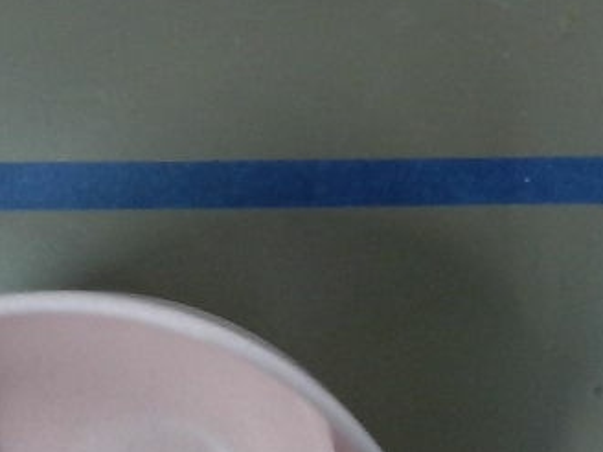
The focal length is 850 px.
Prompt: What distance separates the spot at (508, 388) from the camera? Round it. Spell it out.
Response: Eighteen centimetres

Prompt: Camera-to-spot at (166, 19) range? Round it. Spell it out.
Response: Seventeen centimetres

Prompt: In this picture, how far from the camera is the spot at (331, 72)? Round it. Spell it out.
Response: Eighteen centimetres

